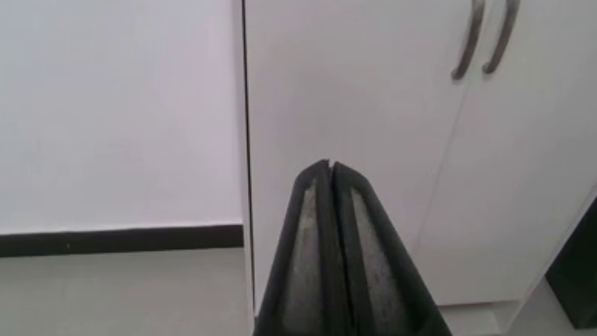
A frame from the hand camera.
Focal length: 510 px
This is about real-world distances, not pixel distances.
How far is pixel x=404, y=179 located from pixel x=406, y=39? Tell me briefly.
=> 23.2 cm or so.
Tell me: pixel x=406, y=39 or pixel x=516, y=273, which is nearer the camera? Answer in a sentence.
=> The nearer one is pixel x=406, y=39.
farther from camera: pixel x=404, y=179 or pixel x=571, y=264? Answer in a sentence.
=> Pixel x=571, y=264 is further away.
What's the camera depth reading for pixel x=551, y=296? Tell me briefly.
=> Depth: 123.1 cm.
